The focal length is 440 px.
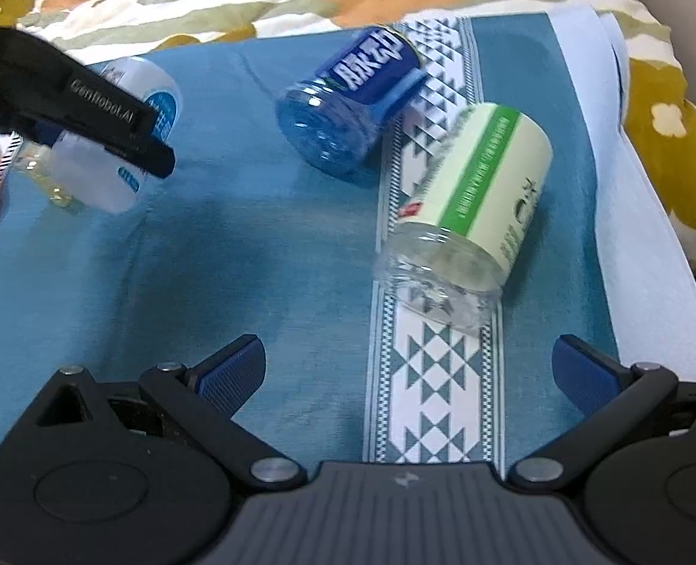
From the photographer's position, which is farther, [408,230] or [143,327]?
[143,327]

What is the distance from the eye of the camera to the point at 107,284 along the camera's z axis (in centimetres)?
28.6

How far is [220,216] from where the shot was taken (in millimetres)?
292

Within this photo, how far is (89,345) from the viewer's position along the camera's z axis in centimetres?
26.9

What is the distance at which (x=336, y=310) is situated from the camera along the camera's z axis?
25.5 cm

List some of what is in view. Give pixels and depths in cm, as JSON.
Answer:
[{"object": "blue cup", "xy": [351, 104], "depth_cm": 24.2}]

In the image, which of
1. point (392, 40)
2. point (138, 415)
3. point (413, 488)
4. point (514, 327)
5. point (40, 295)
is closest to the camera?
point (413, 488)

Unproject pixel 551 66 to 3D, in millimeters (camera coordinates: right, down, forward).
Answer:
(161, -172, 303)

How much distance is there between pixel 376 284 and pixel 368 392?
62 mm

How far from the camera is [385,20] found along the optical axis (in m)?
0.632

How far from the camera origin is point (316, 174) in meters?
0.294

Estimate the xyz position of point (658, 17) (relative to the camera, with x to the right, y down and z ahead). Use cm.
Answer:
(66.7, -56.8, 67.8)

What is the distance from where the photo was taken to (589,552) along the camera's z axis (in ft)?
0.130

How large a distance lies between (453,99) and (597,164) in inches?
4.64

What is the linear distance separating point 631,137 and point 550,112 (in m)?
0.184

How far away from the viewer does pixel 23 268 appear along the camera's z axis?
30.8 centimetres

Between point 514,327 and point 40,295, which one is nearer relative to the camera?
point 514,327

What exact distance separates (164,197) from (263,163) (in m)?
0.079
